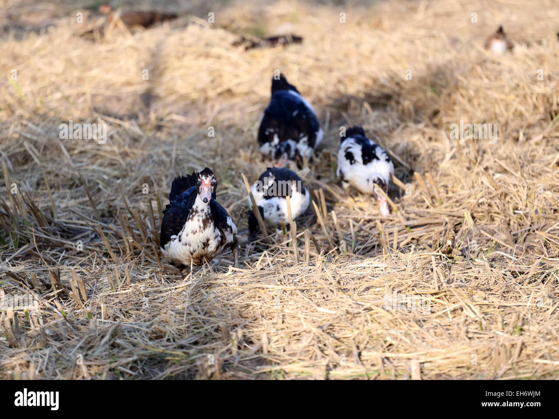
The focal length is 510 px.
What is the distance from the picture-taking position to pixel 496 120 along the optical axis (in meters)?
5.86

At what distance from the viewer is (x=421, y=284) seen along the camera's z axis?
3431 millimetres

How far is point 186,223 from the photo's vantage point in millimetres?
3792

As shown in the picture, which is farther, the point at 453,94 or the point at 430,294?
the point at 453,94

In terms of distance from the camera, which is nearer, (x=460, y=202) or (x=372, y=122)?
(x=460, y=202)

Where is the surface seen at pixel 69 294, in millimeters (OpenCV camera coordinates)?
(-1492, 601, 3641)

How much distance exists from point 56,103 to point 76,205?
8.06 ft

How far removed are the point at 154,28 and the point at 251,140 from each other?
410cm

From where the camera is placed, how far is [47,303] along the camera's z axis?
3.50 m

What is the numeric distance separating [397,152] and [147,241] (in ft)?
9.77

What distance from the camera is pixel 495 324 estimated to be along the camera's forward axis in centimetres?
307

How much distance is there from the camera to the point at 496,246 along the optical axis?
4218 mm

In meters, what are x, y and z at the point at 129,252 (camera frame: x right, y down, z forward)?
(-1.22, 0.35, 4.21)

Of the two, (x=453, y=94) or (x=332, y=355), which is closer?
(x=332, y=355)

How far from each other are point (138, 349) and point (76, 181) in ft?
9.92

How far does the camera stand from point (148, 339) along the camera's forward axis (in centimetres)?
317

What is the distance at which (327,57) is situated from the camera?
25.3 feet

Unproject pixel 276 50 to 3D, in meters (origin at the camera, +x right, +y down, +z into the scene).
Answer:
(-0.05, -2.46, 7.93)

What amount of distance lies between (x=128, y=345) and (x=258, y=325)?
79 centimetres

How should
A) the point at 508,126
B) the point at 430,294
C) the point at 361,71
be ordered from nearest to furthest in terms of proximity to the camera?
the point at 430,294, the point at 508,126, the point at 361,71

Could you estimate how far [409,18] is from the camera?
9.16 m

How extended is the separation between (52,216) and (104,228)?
0.55 meters
